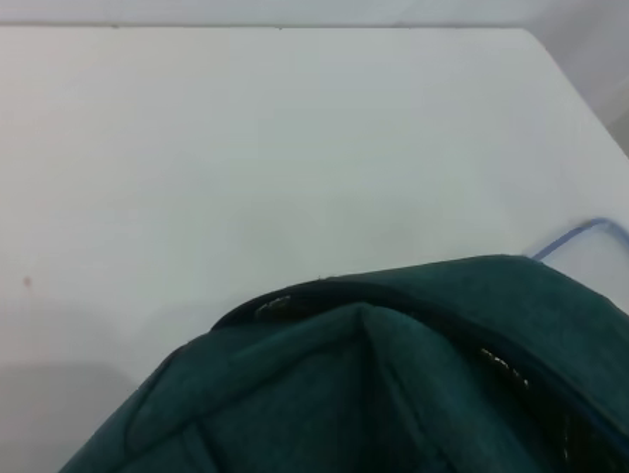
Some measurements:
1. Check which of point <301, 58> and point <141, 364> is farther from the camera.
Point <301, 58>
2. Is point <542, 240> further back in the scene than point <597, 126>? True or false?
False
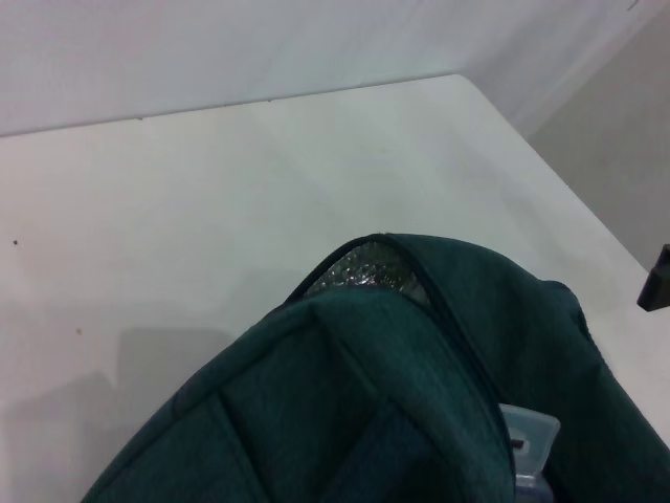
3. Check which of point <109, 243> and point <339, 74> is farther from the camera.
Point <339, 74>
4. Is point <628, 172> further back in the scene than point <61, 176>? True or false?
True
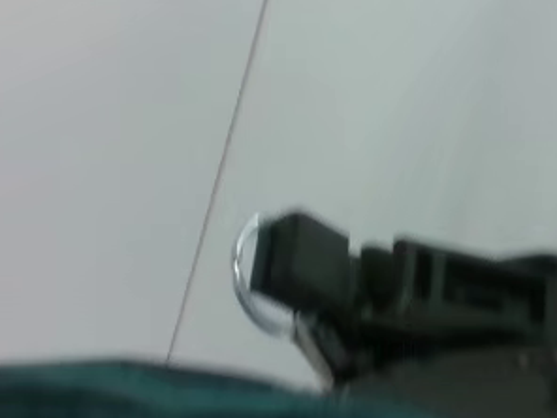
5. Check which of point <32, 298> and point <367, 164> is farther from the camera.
Point <367, 164>
